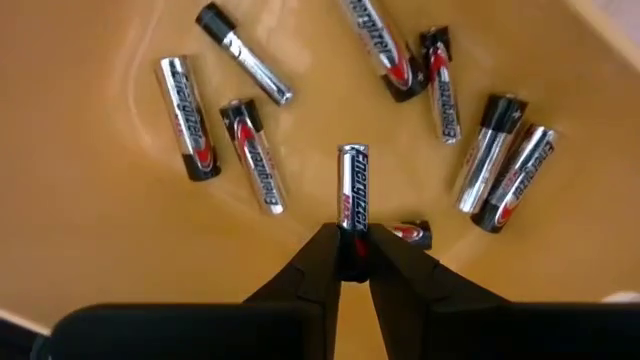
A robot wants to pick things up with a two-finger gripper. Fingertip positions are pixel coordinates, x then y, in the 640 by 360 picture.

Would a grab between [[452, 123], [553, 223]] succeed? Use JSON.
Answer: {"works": false, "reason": "blocked"}

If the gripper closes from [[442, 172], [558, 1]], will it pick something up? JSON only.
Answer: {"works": false, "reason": "slips"}

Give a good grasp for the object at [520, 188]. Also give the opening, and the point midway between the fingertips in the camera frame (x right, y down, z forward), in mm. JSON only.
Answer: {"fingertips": [[472, 237], [544, 86]], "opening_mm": 74, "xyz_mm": [82, -7, 145]}

